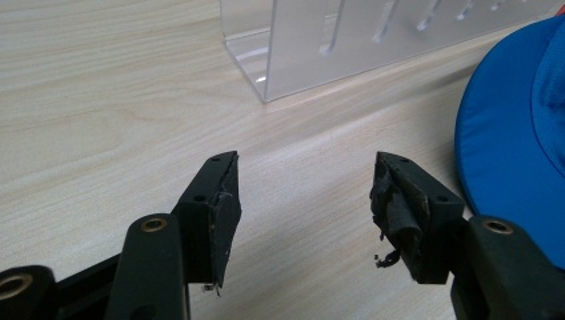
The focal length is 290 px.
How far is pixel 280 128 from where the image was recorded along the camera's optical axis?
16.5cm

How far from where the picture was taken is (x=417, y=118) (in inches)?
7.19

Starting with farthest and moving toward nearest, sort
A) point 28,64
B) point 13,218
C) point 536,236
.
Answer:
point 28,64 → point 536,236 → point 13,218

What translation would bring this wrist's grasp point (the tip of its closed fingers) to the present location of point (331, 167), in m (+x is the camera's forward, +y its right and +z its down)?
(0.041, 0.016, -0.004)

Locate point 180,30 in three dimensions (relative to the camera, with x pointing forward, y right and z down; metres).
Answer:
(0.202, -0.072, -0.091)

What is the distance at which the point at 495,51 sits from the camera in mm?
161

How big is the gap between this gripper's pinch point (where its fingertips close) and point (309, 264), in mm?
40

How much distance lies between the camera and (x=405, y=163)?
0.306 ft

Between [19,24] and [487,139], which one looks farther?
[19,24]

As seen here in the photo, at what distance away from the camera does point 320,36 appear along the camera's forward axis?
0.148 m

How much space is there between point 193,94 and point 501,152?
6.92 inches

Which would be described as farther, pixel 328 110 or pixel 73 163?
pixel 328 110

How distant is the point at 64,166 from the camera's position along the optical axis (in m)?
0.137

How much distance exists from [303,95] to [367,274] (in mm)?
108

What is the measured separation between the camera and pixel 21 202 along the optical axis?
125mm

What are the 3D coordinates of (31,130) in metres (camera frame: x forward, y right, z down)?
(0.146, -0.128, -0.015)

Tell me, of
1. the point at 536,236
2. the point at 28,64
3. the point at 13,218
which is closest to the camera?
the point at 13,218

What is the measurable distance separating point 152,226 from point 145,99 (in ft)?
0.388

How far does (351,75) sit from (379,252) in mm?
117

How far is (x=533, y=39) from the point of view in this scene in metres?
0.164

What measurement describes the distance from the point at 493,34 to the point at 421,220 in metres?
0.258

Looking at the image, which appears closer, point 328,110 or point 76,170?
point 76,170

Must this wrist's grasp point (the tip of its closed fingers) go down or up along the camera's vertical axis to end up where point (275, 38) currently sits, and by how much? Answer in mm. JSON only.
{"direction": "up", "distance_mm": 64}

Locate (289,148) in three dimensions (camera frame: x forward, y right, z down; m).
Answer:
(0.158, 0.004, -0.006)

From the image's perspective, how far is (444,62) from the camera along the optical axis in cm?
21.8

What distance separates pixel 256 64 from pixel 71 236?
5.41 inches

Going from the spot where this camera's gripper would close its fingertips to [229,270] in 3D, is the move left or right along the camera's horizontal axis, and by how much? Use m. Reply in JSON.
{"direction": "left", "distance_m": 0.032}
